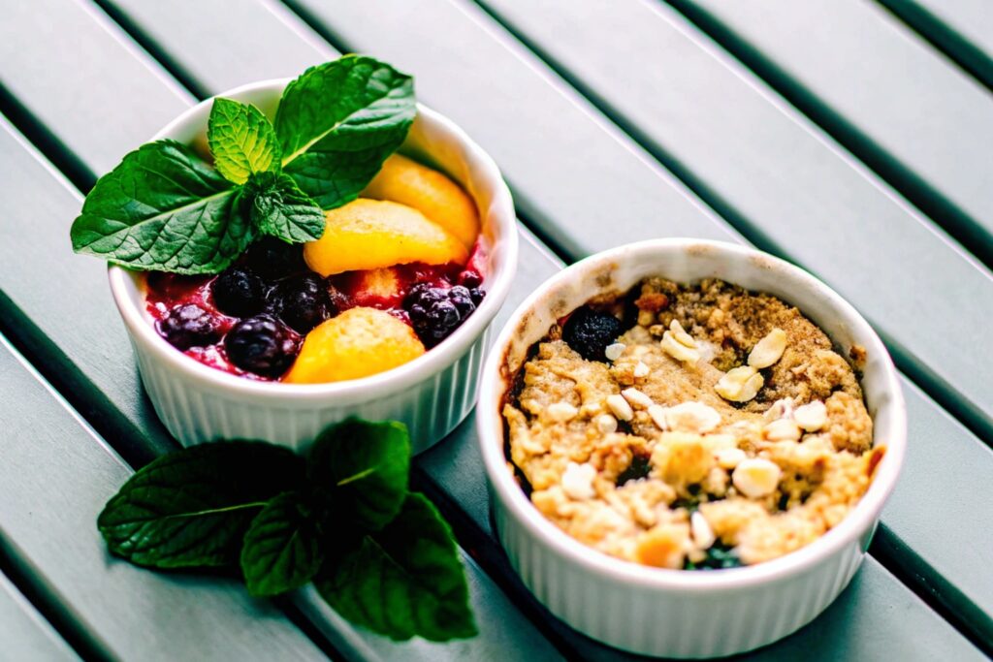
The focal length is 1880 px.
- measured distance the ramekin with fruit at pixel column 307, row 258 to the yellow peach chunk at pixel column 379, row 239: 0.7 in
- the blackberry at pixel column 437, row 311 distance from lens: 16.2 in
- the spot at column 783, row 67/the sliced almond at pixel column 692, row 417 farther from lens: the spot at column 783, row 67
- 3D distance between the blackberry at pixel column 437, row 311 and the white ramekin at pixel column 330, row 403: 1.3 in
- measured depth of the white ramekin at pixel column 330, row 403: 15.6 in
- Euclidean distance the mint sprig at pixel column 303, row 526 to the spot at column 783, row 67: 7.5 in
